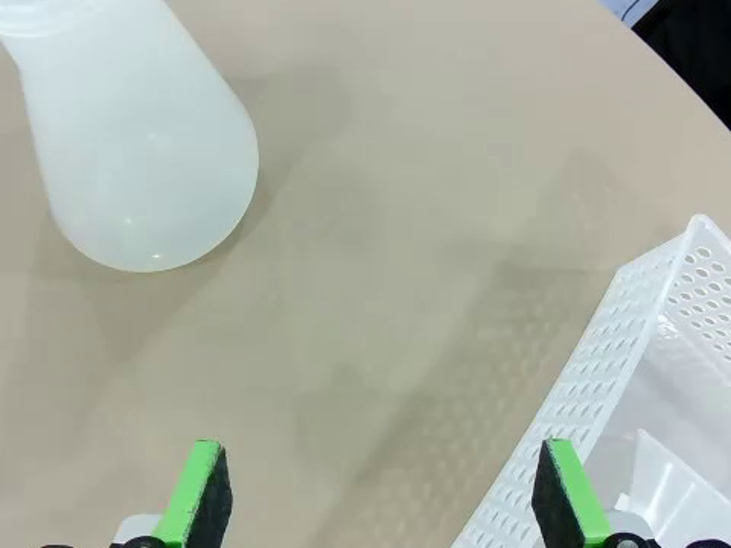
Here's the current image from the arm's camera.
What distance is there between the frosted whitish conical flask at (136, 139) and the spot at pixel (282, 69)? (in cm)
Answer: 14.1 cm or so.
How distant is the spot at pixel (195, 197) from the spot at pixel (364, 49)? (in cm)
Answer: About 14.2 cm, straight-line.
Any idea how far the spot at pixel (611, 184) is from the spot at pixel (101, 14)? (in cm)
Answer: Roughly 29.2 cm in a straight line.
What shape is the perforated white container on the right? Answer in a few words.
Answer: An open-topped rectangular box
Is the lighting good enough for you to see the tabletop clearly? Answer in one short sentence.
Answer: Yes, the tabletop is well lit, with some soft shadows across it.
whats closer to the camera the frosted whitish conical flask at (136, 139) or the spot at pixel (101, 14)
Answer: The closer one is the spot at pixel (101, 14).
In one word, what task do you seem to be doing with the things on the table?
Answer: Tidying
